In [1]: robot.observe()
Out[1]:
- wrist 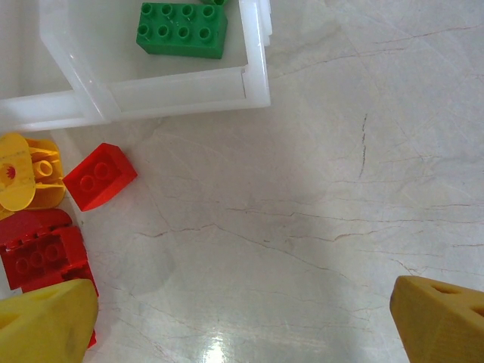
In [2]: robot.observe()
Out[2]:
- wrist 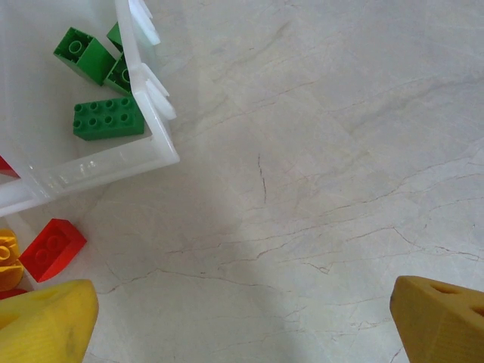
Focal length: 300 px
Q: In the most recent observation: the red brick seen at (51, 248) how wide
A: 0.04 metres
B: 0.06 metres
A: A: 0.04 metres
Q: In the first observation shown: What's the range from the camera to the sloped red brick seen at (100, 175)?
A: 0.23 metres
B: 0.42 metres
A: A: 0.23 metres
